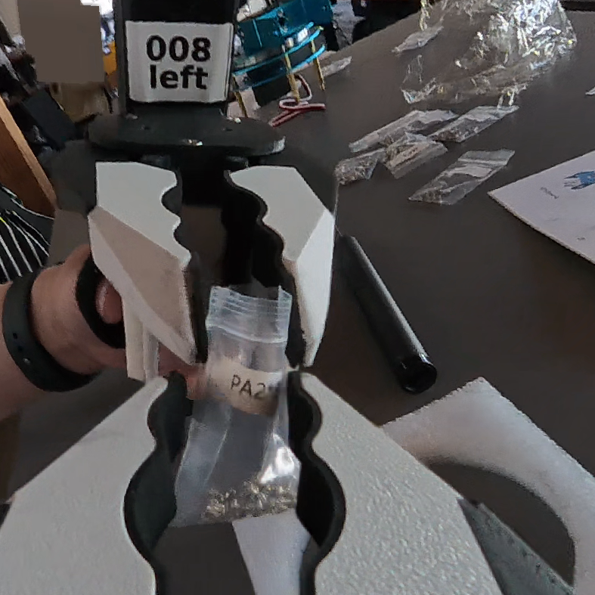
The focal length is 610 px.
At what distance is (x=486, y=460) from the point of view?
224 millimetres

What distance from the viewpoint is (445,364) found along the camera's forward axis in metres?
0.29

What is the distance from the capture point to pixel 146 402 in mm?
116

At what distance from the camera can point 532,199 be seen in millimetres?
396

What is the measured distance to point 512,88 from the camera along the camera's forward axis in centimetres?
55.9

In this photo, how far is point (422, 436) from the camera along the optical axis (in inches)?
9.32

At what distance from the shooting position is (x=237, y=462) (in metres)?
0.14

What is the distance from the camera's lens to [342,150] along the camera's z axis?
594 millimetres
